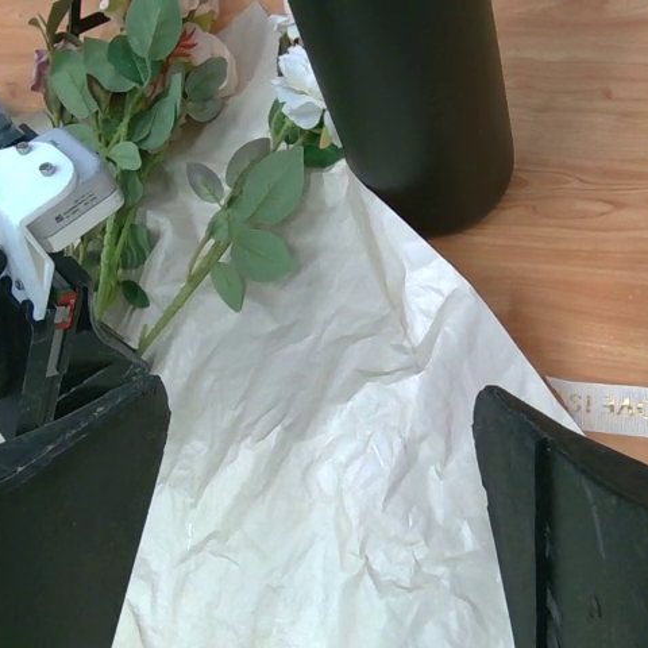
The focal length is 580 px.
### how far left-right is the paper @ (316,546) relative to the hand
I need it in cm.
0.7 cm left

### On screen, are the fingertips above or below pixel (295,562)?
above

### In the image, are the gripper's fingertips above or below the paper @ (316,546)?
above

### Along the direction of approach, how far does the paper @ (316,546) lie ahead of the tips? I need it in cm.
2.3 cm

